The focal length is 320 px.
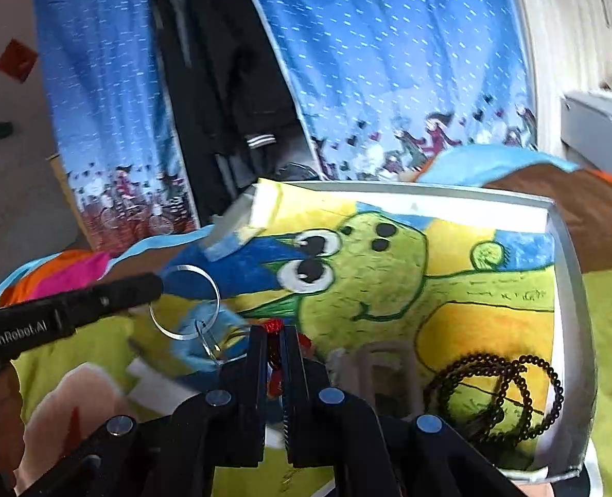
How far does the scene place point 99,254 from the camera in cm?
59.3

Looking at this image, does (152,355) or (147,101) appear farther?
(147,101)

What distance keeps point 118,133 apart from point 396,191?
98.8 centimetres

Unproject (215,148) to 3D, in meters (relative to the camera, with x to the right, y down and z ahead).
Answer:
(-0.269, -0.304, 0.898)

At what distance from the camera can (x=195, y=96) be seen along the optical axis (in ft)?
2.614

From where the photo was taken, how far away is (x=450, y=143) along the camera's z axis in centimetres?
68.9

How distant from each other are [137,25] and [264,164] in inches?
25.20

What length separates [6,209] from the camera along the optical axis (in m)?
1.376

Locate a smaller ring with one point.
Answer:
[207, 343]

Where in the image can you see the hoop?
(185, 301)

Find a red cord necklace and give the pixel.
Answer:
[274,372]

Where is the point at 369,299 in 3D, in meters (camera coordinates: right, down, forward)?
(0.052, 0.041, 0.253)

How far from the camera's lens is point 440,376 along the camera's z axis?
18.7 centimetres

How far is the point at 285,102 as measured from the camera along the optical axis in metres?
0.864

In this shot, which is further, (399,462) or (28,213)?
(28,213)

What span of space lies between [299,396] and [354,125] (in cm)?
78.1

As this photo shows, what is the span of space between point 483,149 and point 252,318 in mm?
384

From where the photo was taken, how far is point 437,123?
0.687 m

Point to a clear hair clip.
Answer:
(371, 367)

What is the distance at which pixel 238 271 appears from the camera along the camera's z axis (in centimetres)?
31.3

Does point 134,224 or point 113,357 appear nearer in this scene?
point 113,357
